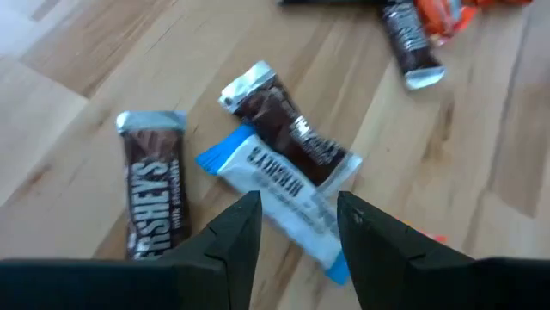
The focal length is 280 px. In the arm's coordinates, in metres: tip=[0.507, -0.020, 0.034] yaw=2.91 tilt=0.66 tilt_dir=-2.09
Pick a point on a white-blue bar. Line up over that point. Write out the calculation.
White-blue bar: pixel (284, 194)
Spot straight below the gripper: (286, 211)
Gap right in the image ≈ -0.002 m
Gap up in the image ≈ 0.009 m
Image right, in the arm's axes = (cos(yaw), sin(yaw)) = (cos(2.91), sin(2.91)) = (-0.973, 0.230)
Image up, in the arm's axes = (-sin(yaw), cos(yaw)) = (-0.230, -0.973)
Move = gap right × image right + gap up × image up = -0.002 × (-0.973, 0.230) + 0.009 × (-0.230, -0.973) = (0.000, -0.009) m
New position = tip + move = (0.507, -0.020) + (0.000, -0.009) = (0.507, -0.029) m
Distance to move = √(0.000² + (-0.009)²) = 0.009 m
Lined up before moving (within 0.02 m)? 0.009 < 0.02, so yes
